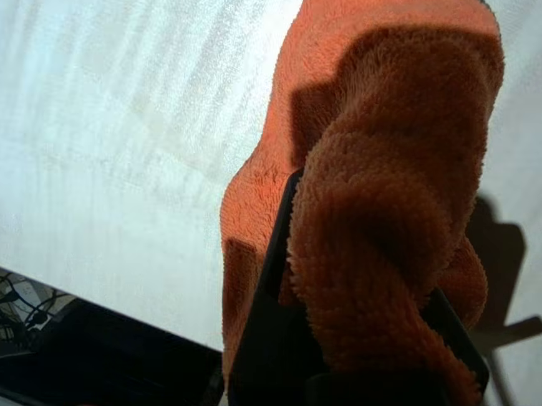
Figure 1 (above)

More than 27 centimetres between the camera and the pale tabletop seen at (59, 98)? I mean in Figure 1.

No

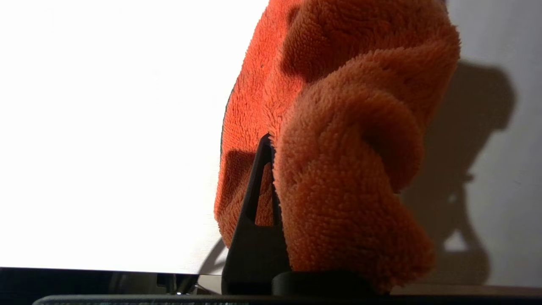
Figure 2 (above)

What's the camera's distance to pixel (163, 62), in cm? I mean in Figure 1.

18.1 centimetres

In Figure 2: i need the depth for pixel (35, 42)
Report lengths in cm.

14.2 centimetres

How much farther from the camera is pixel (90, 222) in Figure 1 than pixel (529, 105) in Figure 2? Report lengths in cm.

6.6 centimetres

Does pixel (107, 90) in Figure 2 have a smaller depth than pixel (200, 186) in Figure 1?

Yes

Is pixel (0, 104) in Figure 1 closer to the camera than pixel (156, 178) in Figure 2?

No

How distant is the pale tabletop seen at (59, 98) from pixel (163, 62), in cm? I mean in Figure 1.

5.5 centimetres

